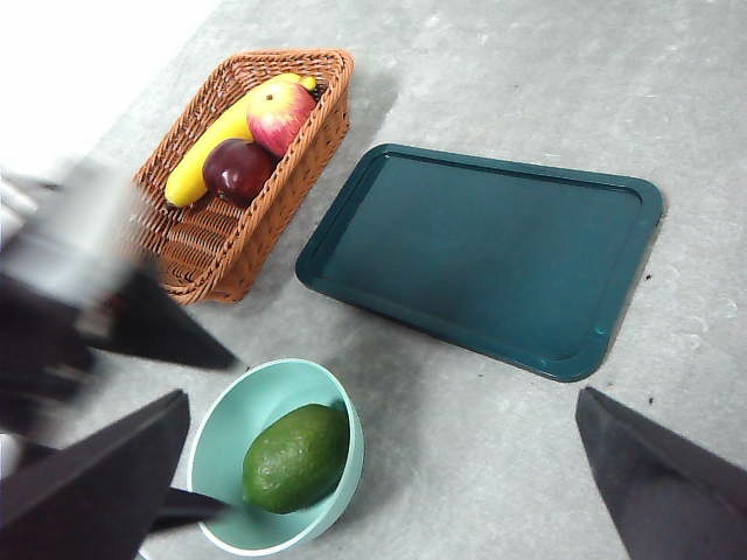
Only counting the approach direction, the flat dark teal rectangular tray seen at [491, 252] is forward of the fingertip plane by 11 inches.
To reach the red-orange apple, the hand has to go left.
Along the gripper's pointing direction, the dark purple round fruit lies ahead of the fingertips by 15 inches.
